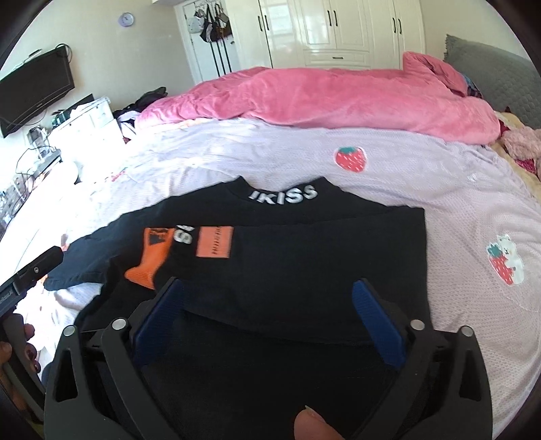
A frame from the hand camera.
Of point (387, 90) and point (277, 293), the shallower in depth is point (277, 293).
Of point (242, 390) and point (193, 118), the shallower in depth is point (242, 390).
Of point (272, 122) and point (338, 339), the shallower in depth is point (338, 339).
